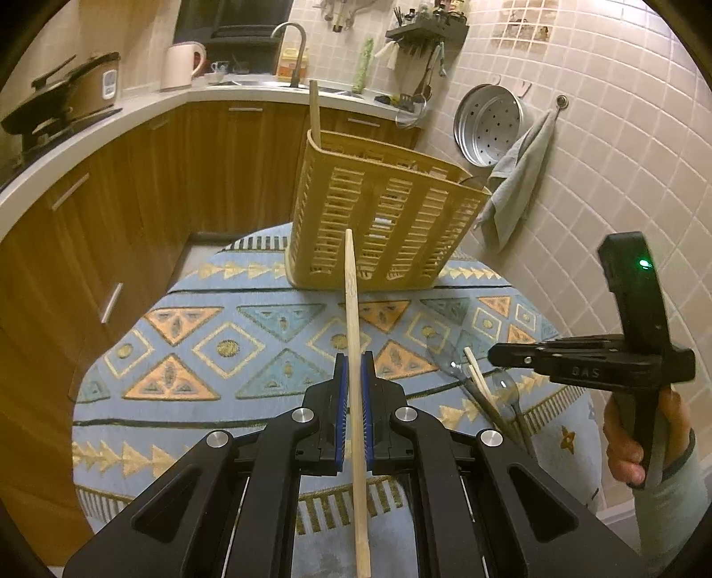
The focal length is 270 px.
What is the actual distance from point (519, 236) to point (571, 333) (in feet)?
0.937

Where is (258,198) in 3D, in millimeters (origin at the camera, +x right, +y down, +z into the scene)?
(-469, -466, 1202)

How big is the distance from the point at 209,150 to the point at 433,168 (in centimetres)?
110.8

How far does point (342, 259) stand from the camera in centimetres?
27.1

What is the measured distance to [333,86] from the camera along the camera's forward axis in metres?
1.266

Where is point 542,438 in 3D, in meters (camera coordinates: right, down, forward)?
(0.217, 0.167, 0.231)

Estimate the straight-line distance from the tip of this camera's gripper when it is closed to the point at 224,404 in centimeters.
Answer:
12.4

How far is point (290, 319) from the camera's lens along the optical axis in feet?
0.841

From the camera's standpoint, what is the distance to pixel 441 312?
32.5cm

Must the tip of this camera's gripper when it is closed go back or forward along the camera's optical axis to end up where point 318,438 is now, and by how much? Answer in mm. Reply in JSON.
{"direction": "back", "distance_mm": 57}

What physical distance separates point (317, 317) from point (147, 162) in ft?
2.856

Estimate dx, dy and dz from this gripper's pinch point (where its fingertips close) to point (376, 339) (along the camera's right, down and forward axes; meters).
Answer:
(0.021, 0.010, 0.139)

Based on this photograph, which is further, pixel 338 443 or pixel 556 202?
pixel 556 202

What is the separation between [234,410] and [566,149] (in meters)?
0.764

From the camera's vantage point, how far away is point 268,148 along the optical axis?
1027 millimetres

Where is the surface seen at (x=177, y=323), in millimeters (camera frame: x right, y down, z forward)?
(-164, 26, 212)

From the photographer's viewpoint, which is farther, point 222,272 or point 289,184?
point 289,184

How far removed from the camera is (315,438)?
73 millimetres

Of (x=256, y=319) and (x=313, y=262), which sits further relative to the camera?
(x=313, y=262)

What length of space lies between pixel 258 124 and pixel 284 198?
1.293 ft

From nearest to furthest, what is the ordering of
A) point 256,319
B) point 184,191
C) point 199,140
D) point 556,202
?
point 256,319 < point 556,202 < point 199,140 < point 184,191

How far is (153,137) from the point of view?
60.3 centimetres

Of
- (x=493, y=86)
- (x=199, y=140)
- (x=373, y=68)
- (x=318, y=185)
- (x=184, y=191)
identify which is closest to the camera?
(x=318, y=185)

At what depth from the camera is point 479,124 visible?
689mm

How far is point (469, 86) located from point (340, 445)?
1.117 meters

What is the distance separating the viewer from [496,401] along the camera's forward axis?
25.5 cm

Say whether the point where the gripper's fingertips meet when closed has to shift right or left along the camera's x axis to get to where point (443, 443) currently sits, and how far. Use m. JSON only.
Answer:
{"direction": "right", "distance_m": 0.025}
